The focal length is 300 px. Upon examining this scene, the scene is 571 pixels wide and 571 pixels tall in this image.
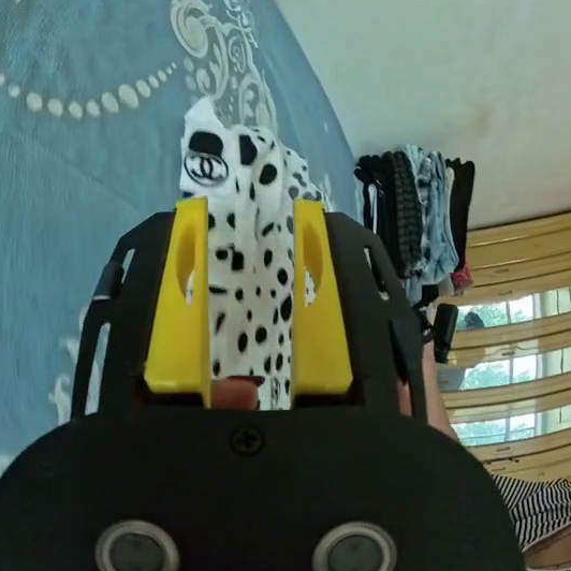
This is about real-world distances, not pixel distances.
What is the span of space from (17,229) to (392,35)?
0.93 meters

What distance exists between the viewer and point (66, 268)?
166 millimetres

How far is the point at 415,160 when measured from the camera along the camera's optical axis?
3.436 feet

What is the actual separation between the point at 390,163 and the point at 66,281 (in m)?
1.18

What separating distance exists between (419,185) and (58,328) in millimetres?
1164

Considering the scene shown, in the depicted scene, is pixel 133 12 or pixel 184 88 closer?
pixel 133 12

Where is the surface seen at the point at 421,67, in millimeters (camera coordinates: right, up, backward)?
(451, 640, -723)

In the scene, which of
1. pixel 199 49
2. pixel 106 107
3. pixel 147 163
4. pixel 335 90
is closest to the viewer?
pixel 106 107

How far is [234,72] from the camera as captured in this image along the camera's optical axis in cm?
35.6

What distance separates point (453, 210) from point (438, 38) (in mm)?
585

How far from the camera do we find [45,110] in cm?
13.6

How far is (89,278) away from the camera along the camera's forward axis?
0.18 metres

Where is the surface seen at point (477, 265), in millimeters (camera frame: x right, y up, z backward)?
(1447, 79, -2056)

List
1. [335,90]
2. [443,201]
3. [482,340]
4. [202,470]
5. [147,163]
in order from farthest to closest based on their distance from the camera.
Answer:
[482,340] → [443,201] → [335,90] → [147,163] → [202,470]

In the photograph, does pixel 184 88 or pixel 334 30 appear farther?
pixel 334 30

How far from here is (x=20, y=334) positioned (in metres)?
0.14

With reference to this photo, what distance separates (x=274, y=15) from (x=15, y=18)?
0.61m

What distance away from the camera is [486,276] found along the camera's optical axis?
2.02 m

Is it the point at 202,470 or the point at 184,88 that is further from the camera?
the point at 184,88

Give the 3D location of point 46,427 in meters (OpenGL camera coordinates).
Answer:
(-0.147, -0.103, -0.149)

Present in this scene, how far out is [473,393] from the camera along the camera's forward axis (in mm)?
1996

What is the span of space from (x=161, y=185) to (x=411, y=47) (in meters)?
0.86

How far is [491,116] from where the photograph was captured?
0.93 metres
